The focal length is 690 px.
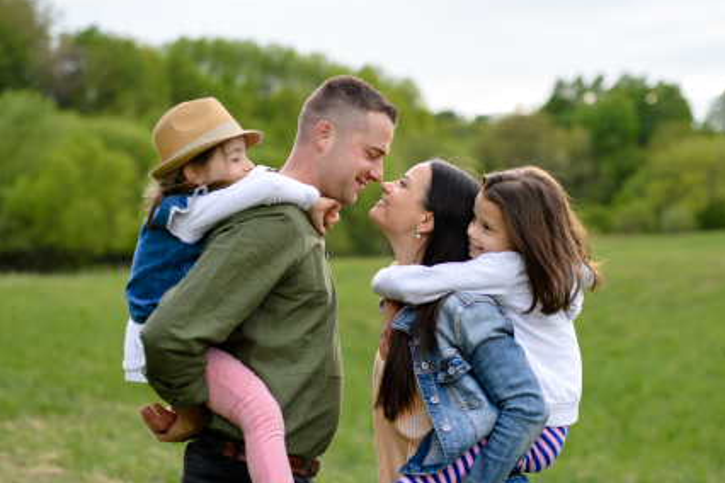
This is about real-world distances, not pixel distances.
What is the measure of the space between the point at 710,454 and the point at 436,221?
9.22 metres

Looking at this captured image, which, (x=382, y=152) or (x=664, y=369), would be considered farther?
(x=664, y=369)

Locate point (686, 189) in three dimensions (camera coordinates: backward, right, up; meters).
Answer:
(-68.27, 32.72, 5.25)

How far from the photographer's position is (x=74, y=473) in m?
7.40

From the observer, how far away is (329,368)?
2680mm

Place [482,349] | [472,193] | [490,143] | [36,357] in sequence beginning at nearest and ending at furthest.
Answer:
1. [482,349]
2. [472,193]
3. [36,357]
4. [490,143]

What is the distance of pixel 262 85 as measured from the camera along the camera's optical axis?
71779 millimetres

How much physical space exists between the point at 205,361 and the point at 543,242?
1.32 meters

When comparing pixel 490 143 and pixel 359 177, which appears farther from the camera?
pixel 490 143

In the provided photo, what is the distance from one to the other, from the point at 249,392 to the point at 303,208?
2.32 ft

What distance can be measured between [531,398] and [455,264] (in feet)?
1.89

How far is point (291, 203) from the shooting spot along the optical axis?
8.58 ft

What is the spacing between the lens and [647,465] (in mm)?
9682

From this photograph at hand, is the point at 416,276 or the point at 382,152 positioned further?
the point at 382,152

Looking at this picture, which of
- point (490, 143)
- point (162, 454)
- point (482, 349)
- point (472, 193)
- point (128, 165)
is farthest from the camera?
point (490, 143)

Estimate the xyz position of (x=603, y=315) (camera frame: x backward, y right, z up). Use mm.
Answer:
(-20079, 7122, -2187)

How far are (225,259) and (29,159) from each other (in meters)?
49.8

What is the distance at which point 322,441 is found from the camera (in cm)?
265

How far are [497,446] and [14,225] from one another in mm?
48734

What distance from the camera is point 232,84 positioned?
71699 millimetres

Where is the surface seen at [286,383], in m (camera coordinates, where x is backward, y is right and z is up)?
(-2.54, -0.27, -0.52)

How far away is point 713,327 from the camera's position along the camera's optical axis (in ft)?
58.1

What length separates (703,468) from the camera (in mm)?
9236
